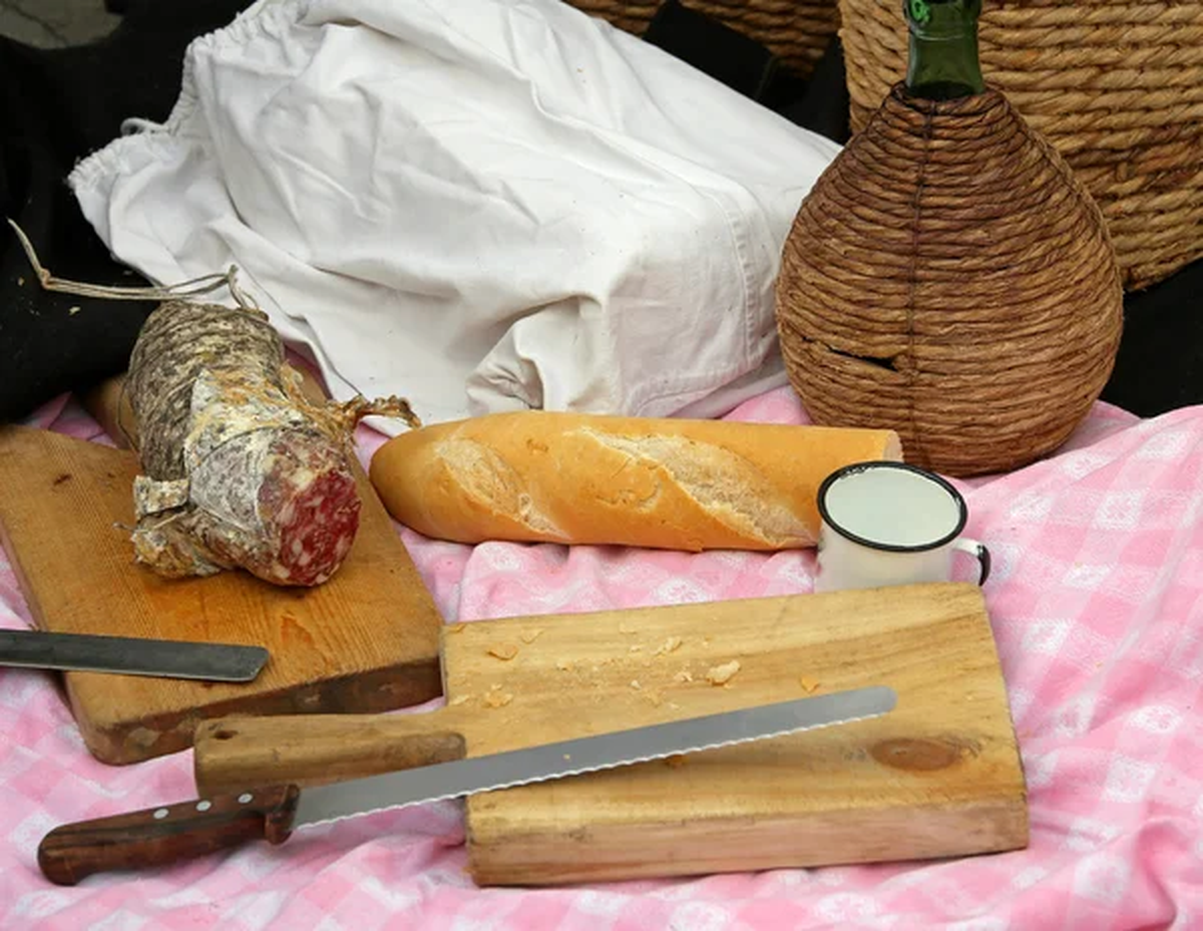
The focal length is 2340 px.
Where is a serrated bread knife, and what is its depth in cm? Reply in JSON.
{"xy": [418, 789], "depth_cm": 99.6}
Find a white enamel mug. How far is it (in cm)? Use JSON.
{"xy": [891, 528], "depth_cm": 113.5}
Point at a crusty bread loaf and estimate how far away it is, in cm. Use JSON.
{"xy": [618, 480], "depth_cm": 118.7}
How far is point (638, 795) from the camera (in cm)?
100.2
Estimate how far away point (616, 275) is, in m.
1.263
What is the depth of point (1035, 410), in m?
1.222
